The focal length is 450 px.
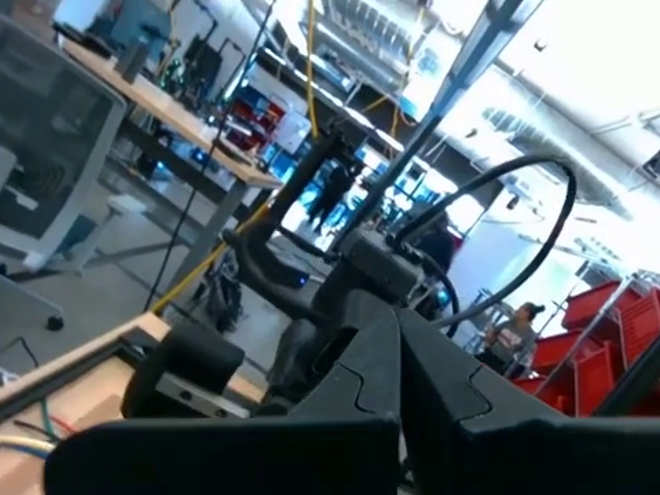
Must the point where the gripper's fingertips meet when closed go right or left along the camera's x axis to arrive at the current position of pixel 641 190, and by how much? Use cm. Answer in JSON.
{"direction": "right", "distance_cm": 274.5}

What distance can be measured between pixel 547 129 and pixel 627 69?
3.491 feet

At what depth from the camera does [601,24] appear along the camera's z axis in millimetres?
2698

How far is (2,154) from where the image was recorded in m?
1.45

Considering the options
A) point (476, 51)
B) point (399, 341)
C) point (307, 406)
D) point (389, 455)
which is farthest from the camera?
point (476, 51)

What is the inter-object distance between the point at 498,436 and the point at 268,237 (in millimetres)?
1128

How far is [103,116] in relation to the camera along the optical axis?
1476mm

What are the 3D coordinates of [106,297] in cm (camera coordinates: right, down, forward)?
(-111.9, 25.3, 230.1)

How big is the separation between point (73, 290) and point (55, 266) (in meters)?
0.59

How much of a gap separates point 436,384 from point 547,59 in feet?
13.26

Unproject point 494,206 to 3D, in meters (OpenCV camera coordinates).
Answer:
(1.733, -0.426, 4.598)

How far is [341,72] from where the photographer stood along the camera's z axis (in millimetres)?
4760

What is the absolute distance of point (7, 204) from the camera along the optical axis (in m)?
1.47

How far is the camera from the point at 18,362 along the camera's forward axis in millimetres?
1629

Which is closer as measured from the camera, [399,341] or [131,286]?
[399,341]

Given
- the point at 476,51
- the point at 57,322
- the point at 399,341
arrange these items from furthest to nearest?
the point at 476,51 > the point at 57,322 > the point at 399,341

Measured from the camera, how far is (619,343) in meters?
2.05

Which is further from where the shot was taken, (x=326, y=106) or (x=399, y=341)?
(x=326, y=106)

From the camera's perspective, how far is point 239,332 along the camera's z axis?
9.375 feet

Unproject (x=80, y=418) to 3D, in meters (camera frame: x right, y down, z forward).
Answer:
(-0.335, 0.231, 0.614)

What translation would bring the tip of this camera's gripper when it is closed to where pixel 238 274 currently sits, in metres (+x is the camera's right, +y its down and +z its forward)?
(-0.248, 0.049, 1.045)

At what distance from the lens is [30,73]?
56.12 inches

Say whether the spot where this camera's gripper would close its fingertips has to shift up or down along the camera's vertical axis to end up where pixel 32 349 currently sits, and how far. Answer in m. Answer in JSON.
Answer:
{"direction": "down", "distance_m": 0.360}

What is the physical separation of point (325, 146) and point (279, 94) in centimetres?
376.3

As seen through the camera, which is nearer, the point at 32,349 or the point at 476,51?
the point at 32,349

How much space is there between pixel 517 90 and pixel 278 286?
146.64 inches

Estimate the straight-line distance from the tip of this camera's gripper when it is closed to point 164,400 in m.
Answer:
0.17
